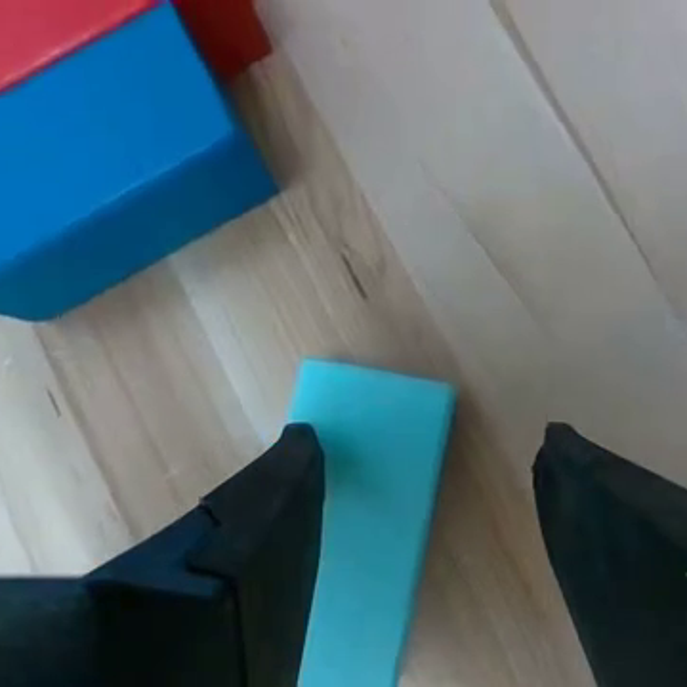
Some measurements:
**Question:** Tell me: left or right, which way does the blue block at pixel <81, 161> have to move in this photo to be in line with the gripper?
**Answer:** right

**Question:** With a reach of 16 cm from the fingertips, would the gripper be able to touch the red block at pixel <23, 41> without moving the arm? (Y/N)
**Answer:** Y

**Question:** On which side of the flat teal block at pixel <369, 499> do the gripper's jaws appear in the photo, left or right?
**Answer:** right

